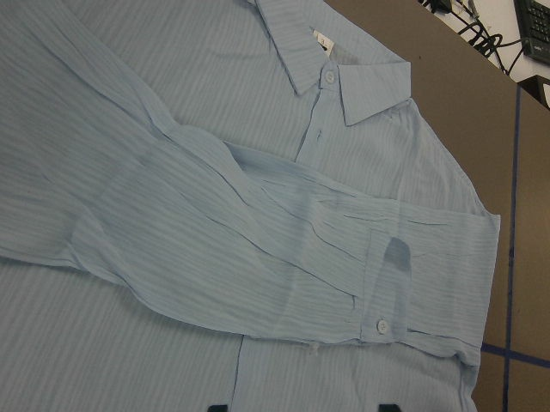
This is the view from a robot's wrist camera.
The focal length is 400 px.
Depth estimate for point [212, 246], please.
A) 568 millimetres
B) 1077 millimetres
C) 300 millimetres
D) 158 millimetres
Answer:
C
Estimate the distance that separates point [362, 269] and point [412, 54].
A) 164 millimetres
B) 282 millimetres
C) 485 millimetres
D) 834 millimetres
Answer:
B
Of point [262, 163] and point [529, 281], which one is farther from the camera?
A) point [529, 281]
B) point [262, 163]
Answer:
A
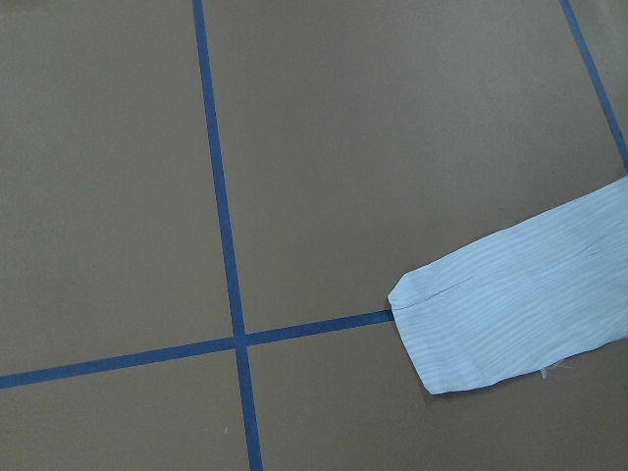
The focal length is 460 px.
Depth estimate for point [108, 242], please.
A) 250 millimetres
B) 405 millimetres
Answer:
B
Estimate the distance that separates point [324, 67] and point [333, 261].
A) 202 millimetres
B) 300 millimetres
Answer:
A
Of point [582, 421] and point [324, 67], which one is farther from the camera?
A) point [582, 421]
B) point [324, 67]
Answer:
B
